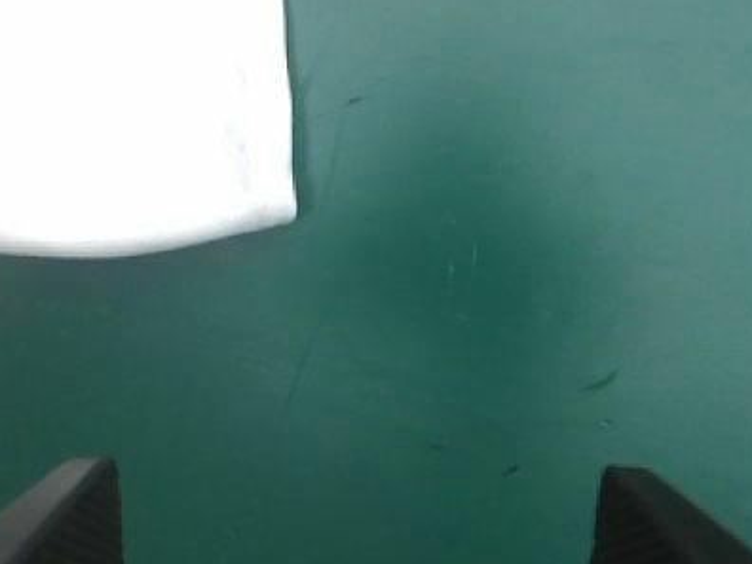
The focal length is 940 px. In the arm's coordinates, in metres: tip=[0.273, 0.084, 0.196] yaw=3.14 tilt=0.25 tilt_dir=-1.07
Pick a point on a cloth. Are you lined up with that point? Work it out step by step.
Cloth: at (14, 61)
Going straight down, the gripper lands at: (409, 343)
Gap right in the picture: about -0.093 m
Gap up in the picture: about 0.067 m
Picture right, in the arm's axes = (cos(yaw), sin(yaw)) = (cos(3.14), sin(3.14)) = (-1.000, 0.002)
Picture up, in the arm's axes = (-sin(yaw), cos(yaw)) = (-0.002, -1.000)
Move = gap right * picture right + gap up * picture up = -0.093 * (-1.000, 0.002) + 0.067 * (-0.002, -1.000) = (0.093, -0.067) m
Goal = tip + move = (0.273, 0.084) + (0.093, -0.067) = (0.366, 0.017) m
Length of the move = sqrt(0.093^2 + (-0.067)^2) = 0.115 m
Lined up (within 0.02 m)? 0.115 >= 0.02, so no
